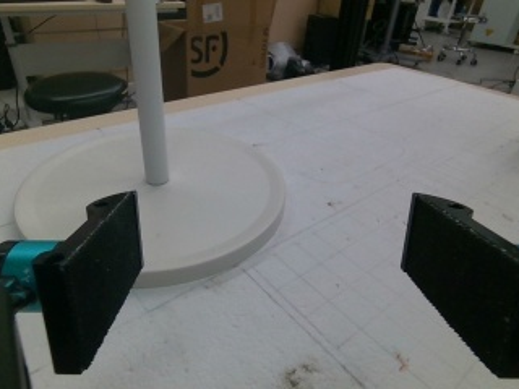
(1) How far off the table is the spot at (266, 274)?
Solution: 0.000 metres
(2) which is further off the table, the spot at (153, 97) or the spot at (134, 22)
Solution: the spot at (134, 22)
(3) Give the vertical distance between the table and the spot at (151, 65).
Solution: 0.107 metres
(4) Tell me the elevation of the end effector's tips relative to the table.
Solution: 0.097 metres
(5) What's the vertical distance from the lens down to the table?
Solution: 0.162 metres
